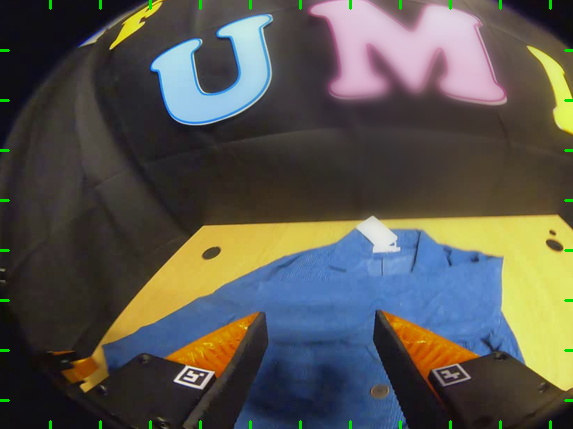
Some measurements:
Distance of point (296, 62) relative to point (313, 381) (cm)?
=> approx. 60.3 cm
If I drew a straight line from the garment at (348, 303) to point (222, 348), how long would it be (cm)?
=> approx. 27.1 cm
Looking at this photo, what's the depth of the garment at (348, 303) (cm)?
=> approx. 31.8 cm
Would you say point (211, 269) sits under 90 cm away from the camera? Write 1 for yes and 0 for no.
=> 1
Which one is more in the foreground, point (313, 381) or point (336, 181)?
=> point (313, 381)
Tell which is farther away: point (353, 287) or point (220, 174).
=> point (220, 174)
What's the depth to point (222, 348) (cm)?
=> approx. 9.5 cm
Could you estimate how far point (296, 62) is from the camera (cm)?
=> approx. 35.5 cm
